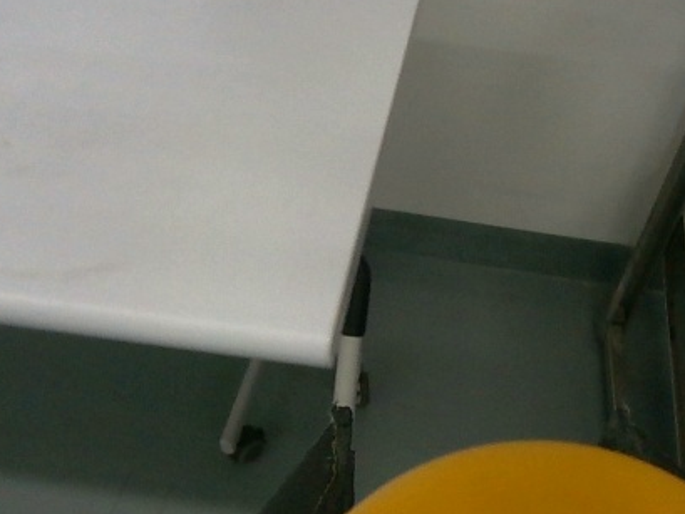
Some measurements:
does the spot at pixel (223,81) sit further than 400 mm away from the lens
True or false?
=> True.
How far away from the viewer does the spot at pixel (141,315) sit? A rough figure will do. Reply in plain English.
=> Roughly 383 mm from the viewpoint.
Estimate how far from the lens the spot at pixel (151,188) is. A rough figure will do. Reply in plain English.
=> It's about 461 mm away.
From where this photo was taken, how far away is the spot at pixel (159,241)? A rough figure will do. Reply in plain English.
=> It's 425 mm away.
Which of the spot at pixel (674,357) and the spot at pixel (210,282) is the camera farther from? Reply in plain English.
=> The spot at pixel (674,357) is deeper.
